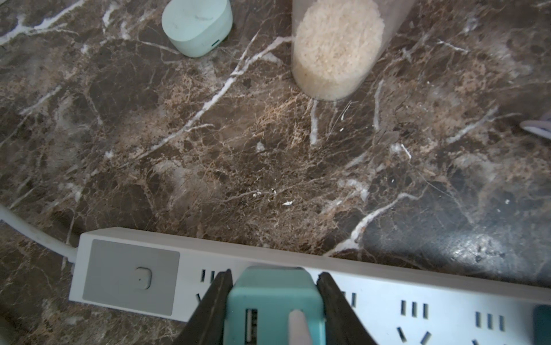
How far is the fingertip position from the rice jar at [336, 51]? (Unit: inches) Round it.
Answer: Approximately 5 inches.
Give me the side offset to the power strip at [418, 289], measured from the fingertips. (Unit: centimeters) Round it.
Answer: Probably 9 centimeters to the right.
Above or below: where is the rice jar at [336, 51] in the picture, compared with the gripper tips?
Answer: The rice jar at [336, 51] appears above the gripper tips in the picture.
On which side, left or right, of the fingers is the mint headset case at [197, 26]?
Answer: Hmm, left.
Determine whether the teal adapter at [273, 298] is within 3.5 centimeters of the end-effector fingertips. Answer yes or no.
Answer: Yes
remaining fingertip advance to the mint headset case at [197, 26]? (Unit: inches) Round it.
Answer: 5 inches along the approach axis.
